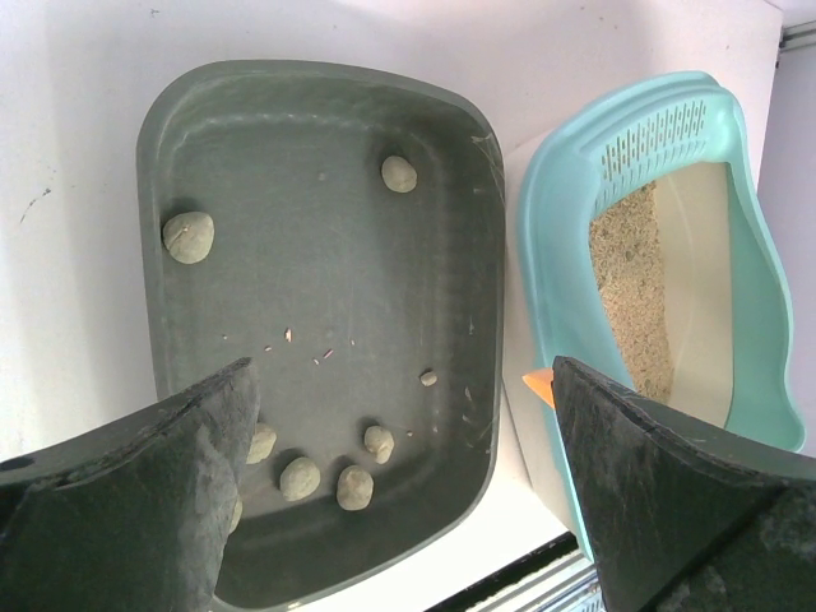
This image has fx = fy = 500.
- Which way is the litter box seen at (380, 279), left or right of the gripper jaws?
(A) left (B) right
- A
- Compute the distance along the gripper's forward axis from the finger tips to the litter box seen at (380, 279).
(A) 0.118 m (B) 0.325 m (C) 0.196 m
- C
